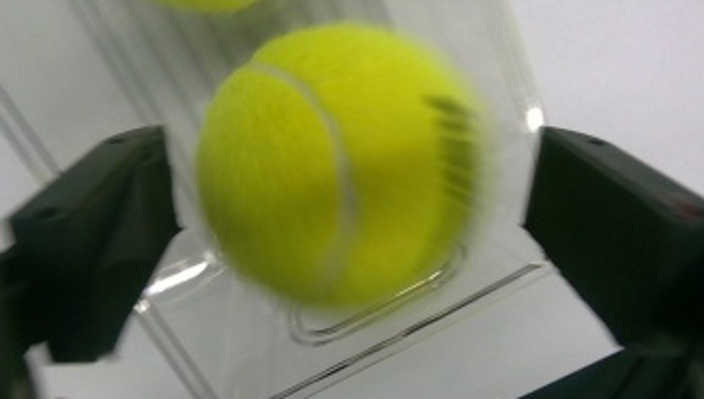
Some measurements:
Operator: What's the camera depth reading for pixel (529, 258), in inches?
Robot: 8.1 in
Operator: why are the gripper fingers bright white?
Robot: They aren't, they're dark, nearly black.
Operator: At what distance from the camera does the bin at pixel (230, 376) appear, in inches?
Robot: 7.7 in
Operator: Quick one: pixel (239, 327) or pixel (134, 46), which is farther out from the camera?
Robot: pixel (239, 327)
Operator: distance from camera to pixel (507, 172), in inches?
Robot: 7.5 in
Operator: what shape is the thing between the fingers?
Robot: It's round, like a sphere.
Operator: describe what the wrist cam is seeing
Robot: A fuzzy yellow-green ball with a pale curved seam sits between two dark gripper fingers, over a clear plastic container. Part of another yellow object shows at the top edge, and the surface underneath is whitish. The image is a bit blurry.
